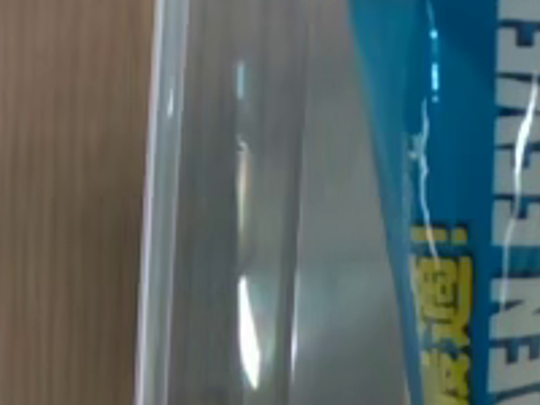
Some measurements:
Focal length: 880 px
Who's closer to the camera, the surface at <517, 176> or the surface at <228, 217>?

The surface at <517, 176>

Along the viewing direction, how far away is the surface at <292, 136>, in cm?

24.5 cm

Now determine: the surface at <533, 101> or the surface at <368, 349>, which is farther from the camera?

The surface at <368, 349>

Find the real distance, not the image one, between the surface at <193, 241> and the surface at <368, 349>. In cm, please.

6.4 cm

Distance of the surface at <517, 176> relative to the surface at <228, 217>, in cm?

20.2 cm

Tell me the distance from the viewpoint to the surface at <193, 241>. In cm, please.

26.3 cm

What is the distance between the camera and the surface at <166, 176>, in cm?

27.0 cm

